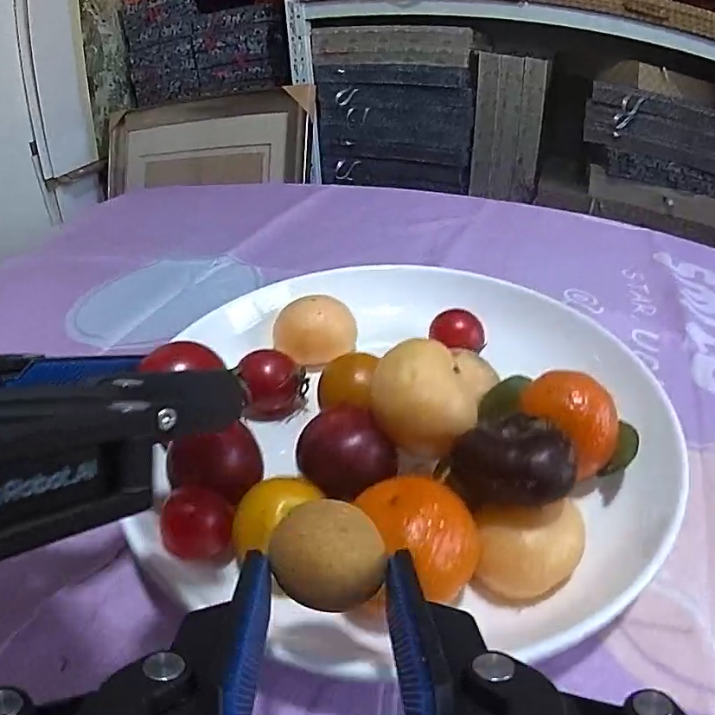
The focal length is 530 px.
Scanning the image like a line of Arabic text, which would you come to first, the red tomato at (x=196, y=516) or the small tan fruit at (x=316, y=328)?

the small tan fruit

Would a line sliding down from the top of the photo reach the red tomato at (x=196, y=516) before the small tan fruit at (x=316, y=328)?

no

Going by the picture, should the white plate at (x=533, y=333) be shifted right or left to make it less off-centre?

left

